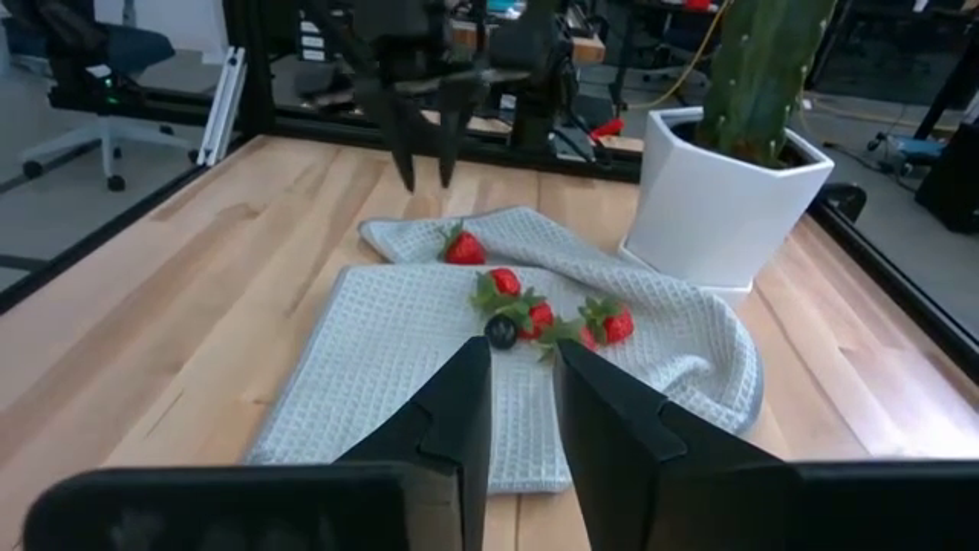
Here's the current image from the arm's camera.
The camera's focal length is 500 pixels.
To line up with the grey waffle cloth seen at [400, 320], the gripper should sidestep left.
Direction to move the gripper sideways, toward the red strawberry seen at [464, 251]: left.
The displacement taking the dark berry seen at [500, 326] to the grey waffle cloth seen at [400, 320], expressed in the camera's left/right, up/down and forward/back, is 7.5 centimeters left, 0.3 centimeters up and 1.5 centimeters forward.
